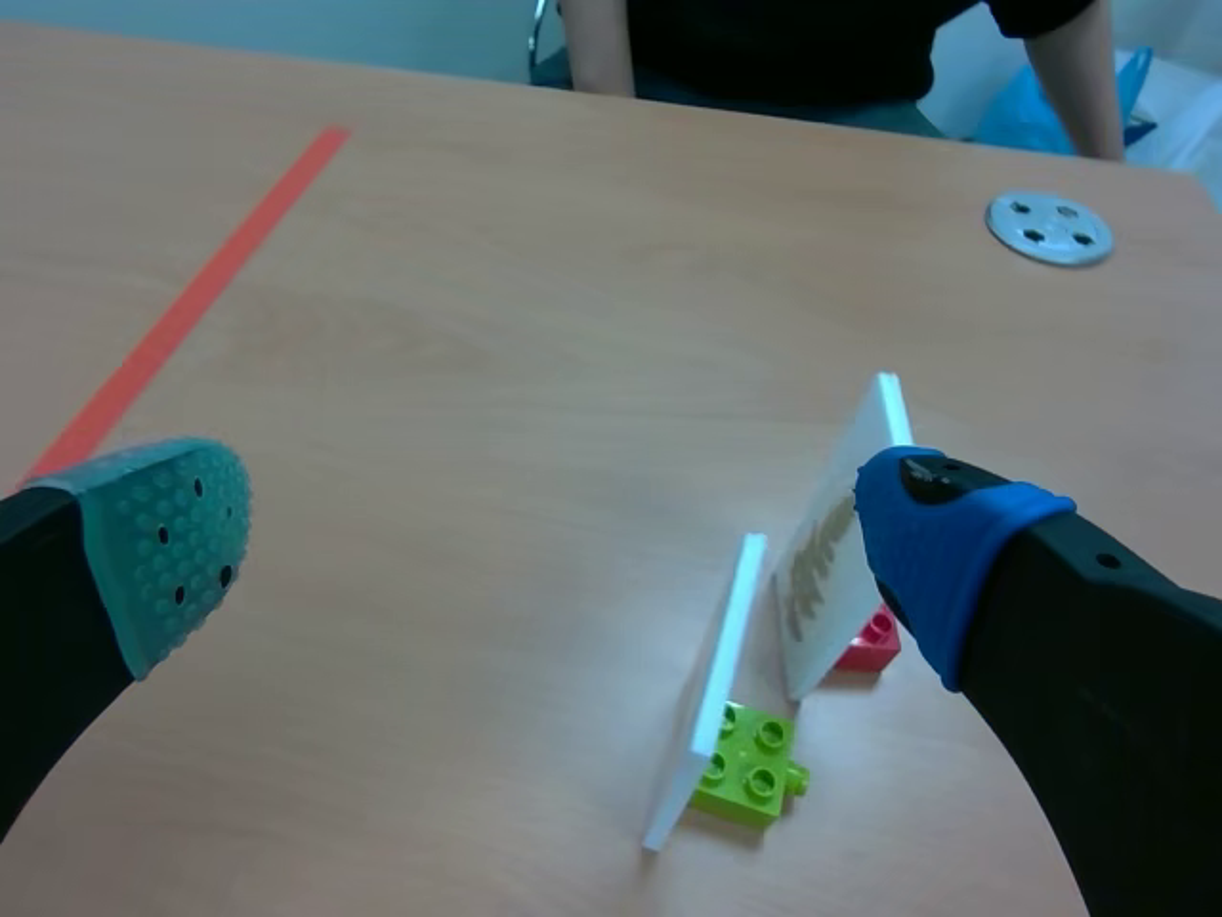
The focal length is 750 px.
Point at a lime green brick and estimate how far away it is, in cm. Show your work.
Location: (749, 778)
Edge pixels: (738, 821), (776, 717)
Span in pixels = √((776 - 738)² + (821 - 717)²) = 111 px
Physical span ≈ 3.6 cm
Depth = focal length · physical span / span in pixels = 750 · 3.6 / 111 = 24.3 cm
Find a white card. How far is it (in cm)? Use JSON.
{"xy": [825, 581], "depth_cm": 25.2}
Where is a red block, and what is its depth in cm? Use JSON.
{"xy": [875, 644], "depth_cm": 27.3}
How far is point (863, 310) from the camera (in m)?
0.419
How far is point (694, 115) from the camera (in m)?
0.542
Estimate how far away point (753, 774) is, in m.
0.243
